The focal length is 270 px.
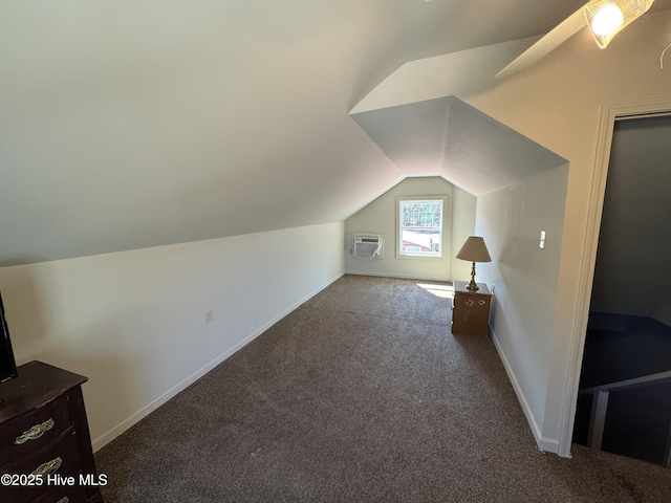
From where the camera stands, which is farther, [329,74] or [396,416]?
[396,416]

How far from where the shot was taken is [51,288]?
56.2 inches

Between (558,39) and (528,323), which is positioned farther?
(528,323)

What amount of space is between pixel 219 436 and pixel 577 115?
2.72 m

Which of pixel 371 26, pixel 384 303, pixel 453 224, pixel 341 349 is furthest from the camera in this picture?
pixel 453 224

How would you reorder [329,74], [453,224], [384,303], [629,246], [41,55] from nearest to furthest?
[41,55] → [329,74] → [629,246] → [384,303] → [453,224]

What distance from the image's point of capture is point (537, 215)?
70.7 inches

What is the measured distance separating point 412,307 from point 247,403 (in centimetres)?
266

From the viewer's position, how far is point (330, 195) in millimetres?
3186

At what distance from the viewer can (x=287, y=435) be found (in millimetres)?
1721

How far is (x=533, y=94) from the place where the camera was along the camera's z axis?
1.38m

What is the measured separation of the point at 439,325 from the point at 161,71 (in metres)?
3.43

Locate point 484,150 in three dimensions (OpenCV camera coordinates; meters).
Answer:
(1.15, -0.78, 2.07)

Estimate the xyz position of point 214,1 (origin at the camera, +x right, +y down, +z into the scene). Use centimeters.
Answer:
(-34, -71, 75)

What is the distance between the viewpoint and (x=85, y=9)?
2.04ft

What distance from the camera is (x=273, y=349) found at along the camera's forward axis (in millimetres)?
2814

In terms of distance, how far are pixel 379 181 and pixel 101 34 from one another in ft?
11.4

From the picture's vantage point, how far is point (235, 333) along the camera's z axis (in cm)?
278

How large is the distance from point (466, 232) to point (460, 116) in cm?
384

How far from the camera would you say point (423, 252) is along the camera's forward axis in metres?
5.51

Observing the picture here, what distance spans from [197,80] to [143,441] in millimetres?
2075

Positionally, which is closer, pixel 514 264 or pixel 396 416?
pixel 396 416

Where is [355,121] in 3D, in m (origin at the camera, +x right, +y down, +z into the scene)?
(0.14, -0.91, 1.87)
